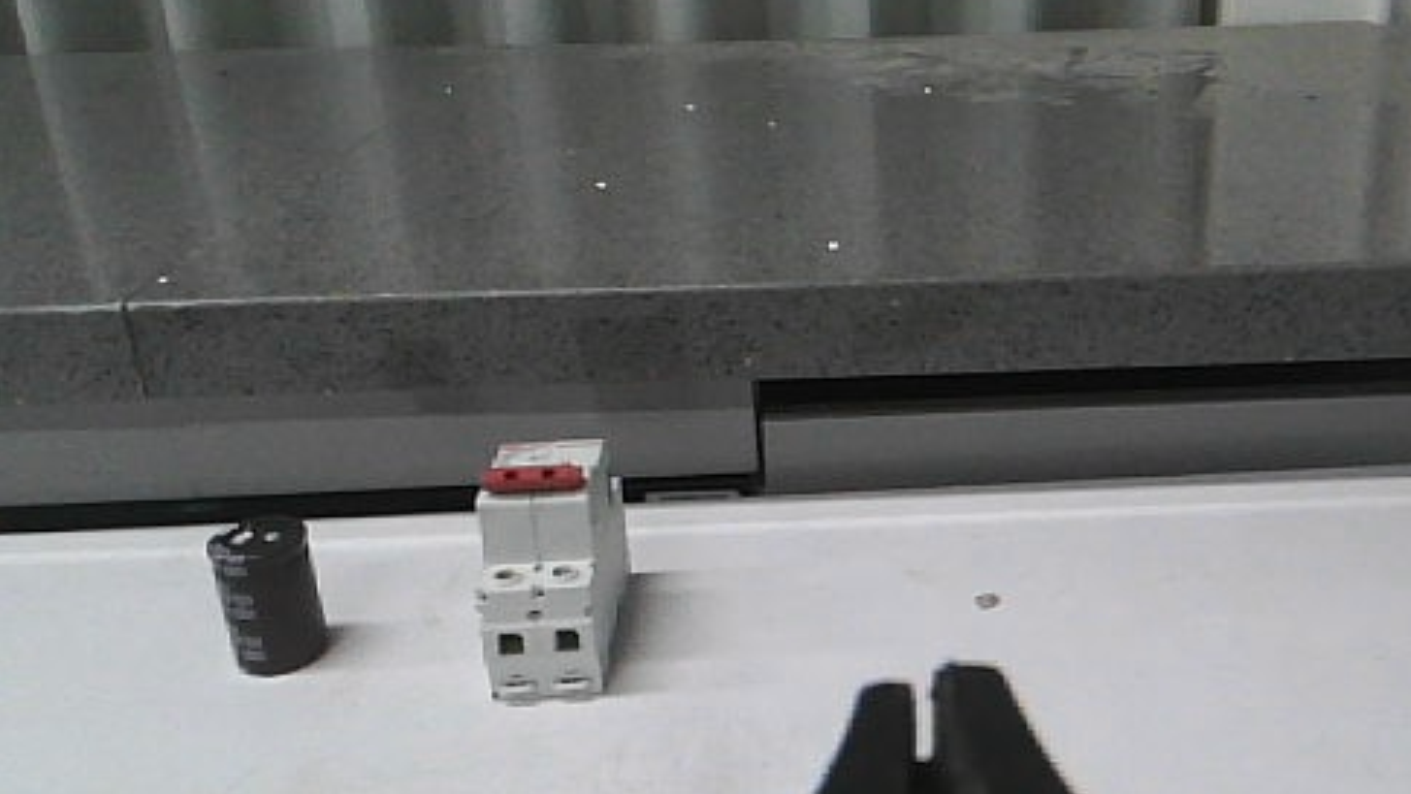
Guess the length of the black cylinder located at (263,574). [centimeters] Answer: About 5.0 centimeters
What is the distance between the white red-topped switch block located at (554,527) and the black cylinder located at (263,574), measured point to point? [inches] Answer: About 3.8 inches
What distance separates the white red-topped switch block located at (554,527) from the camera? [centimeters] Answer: About 45.5 centimeters
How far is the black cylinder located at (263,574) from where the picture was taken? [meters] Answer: About 0.466 meters
